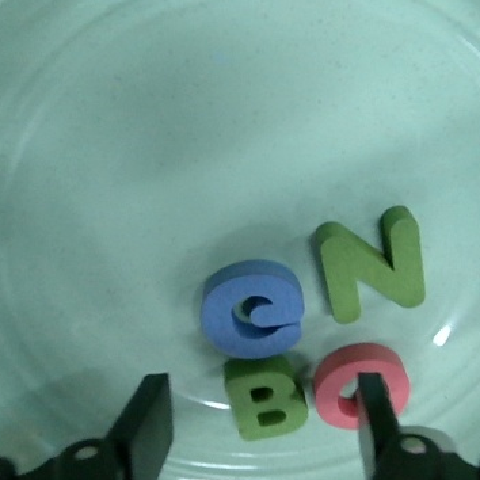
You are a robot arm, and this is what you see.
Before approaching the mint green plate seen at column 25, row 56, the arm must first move 51 millimeters to the left and 98 millimeters up.
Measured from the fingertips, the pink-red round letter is 24 millimeters away.
